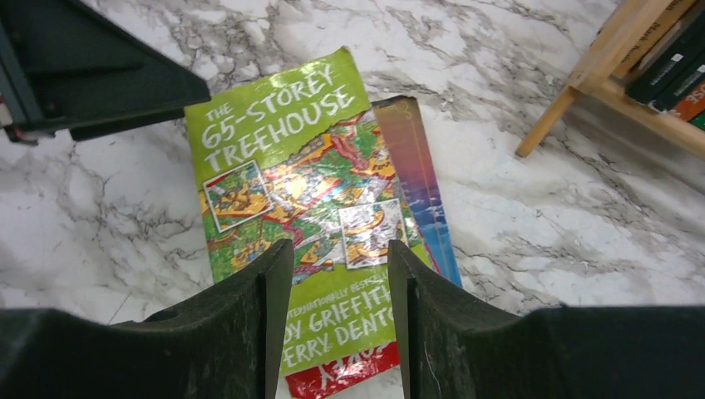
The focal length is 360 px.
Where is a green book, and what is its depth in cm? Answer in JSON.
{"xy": [297, 179], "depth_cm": 23.6}
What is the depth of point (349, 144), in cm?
24.0
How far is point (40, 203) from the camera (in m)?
0.33
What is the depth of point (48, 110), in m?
0.16
